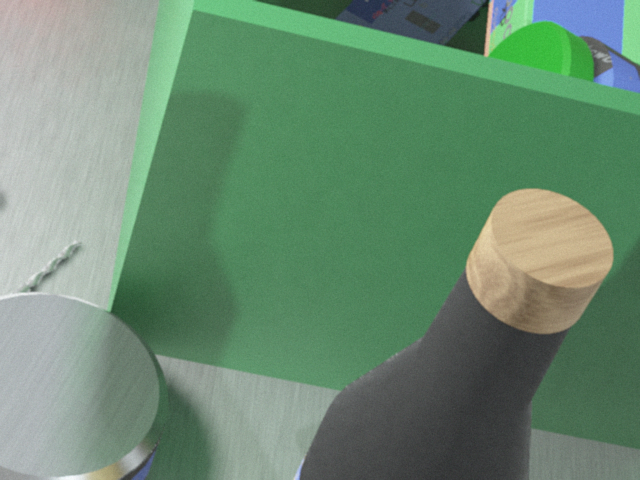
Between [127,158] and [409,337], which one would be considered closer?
[409,337]

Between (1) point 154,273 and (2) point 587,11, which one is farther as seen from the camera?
(2) point 587,11

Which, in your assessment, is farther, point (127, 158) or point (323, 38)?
point (127, 158)

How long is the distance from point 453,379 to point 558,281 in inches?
1.74

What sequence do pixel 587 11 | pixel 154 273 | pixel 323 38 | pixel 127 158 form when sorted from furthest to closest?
pixel 127 158 > pixel 587 11 > pixel 154 273 > pixel 323 38

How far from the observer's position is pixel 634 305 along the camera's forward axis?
1.851 feet

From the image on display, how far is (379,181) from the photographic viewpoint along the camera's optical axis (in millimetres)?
522

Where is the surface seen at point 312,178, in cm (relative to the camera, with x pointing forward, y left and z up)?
(52.2, 0.3, 2.1)

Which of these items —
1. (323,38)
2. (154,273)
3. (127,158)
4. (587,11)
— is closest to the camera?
(323,38)

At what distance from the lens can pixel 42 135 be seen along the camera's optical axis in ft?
2.151

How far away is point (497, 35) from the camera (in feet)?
2.028

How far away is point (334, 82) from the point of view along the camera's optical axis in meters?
0.490

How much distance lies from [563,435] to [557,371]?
0.042 m

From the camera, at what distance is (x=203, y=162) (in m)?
0.518

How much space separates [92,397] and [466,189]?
0.482 feet

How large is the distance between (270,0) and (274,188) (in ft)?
0.809

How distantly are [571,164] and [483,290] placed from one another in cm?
16.6

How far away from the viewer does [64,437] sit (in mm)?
518

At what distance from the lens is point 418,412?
38.8 centimetres

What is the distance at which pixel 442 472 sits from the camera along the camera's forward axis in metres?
0.390

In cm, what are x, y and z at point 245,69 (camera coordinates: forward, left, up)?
(48.7, 2.4, 5.4)

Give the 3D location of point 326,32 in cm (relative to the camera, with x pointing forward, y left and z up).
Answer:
(48.0, -0.2, 6.5)

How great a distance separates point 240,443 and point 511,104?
0.566ft
